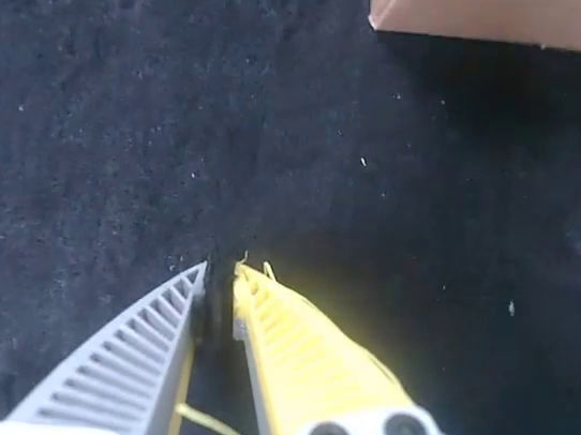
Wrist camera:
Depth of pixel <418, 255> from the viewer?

It's about 13.8 cm away.

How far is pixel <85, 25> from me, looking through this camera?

About 13.2 cm.

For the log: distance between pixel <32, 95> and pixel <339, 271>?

That's roughly 9.7 cm.

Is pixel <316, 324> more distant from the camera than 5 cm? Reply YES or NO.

YES.

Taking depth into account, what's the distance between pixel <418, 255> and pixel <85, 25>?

Best guess: 11.2 cm.

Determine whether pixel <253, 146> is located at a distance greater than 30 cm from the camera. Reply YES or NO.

NO.

